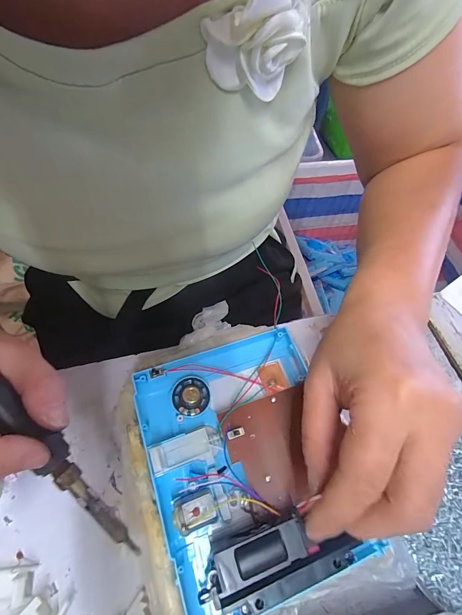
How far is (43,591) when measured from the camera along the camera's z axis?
0.677 ft

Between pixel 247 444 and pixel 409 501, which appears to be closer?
pixel 409 501

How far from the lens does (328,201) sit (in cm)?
101.0

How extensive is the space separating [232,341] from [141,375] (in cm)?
8.0

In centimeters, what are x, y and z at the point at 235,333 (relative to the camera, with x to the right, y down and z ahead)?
(0.4, 2.3, 27.5)

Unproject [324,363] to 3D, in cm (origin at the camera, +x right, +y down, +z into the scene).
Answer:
(5.3, 3.2, 17.9)

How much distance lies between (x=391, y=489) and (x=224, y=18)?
23.1 cm

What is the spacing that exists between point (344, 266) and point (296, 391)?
90.8 centimetres

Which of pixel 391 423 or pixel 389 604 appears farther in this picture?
pixel 389 604

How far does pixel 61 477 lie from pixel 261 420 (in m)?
0.132

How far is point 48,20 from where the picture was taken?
148 millimetres

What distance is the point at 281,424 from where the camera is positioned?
0.233m

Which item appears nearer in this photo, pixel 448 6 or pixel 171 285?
pixel 448 6

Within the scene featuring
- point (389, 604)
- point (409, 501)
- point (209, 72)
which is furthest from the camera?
point (389, 604)

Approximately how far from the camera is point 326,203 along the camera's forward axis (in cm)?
101.8

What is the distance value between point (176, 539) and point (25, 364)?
142 millimetres

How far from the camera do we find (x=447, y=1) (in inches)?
7.55

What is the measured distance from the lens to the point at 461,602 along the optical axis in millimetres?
204

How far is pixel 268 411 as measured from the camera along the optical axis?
0.237 metres

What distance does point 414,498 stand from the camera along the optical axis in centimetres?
13.3

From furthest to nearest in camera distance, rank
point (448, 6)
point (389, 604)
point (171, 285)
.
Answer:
point (171, 285) > point (389, 604) > point (448, 6)

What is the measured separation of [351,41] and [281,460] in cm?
28.4

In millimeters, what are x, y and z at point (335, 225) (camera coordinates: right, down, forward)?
(365, -289, 1095)
